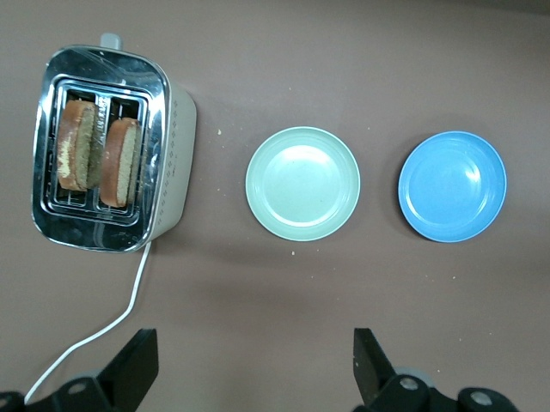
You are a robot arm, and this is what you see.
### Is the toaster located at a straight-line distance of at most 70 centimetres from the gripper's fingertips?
Yes.

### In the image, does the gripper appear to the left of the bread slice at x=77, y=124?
No.

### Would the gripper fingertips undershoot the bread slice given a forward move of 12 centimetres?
Yes.

